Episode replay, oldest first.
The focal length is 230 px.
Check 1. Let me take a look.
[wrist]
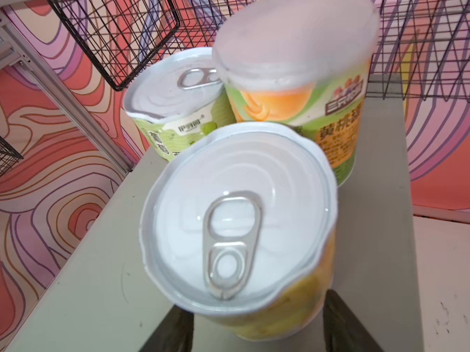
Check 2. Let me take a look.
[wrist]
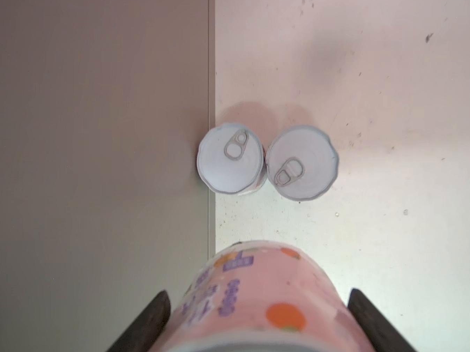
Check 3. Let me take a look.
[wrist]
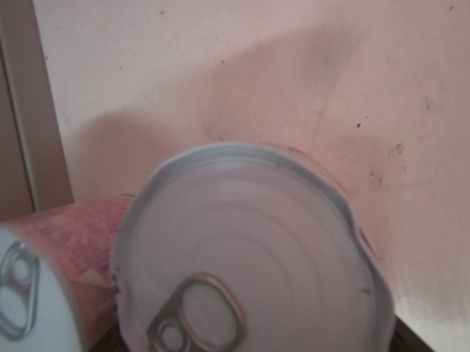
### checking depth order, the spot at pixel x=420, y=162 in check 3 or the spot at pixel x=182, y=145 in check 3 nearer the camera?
spot at pixel x=420, y=162 in check 3

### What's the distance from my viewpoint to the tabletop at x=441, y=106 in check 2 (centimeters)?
26.2

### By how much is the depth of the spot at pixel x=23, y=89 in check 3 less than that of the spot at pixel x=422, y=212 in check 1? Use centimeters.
31.1

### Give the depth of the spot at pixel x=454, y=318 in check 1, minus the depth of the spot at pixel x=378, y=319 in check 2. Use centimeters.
27.8

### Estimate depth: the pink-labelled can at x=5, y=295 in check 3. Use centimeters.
9.3

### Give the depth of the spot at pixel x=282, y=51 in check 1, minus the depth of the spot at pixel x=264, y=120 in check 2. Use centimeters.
-22.2

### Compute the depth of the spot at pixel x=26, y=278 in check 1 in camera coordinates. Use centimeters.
62.8

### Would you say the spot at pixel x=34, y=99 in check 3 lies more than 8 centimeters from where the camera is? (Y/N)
Y

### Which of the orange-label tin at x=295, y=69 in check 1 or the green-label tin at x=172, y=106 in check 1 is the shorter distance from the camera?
orange-label tin

